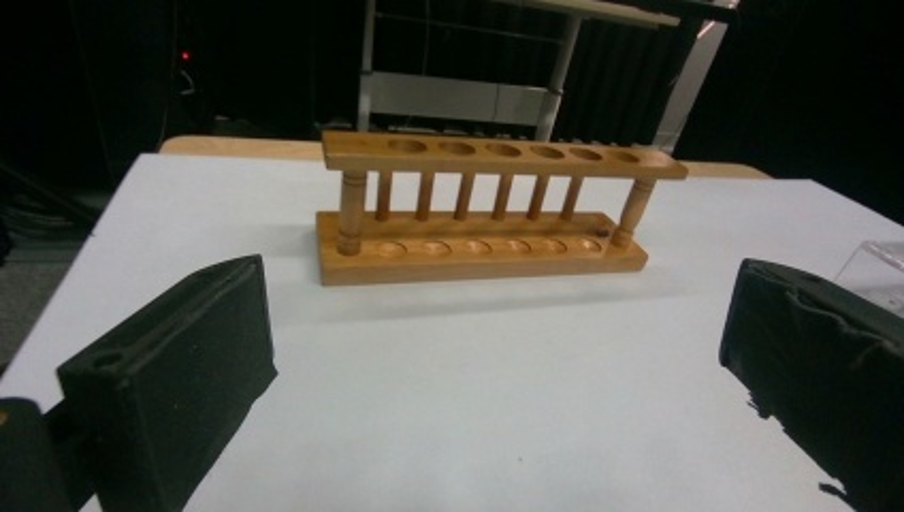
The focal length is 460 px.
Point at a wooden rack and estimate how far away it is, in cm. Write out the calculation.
Location: (384, 246)
Edges: (501, 139), (501, 276)
Size in pixels = 276 − 139 = 137 px
Actual size ≈ 9.1 cm
Depth = focal length × actual size ÷ size in pixels = 460 × 9.1 ÷ 137 = 30.6 cm
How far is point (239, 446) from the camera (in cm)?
18.5
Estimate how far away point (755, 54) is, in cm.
132.2
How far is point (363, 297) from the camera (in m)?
0.276
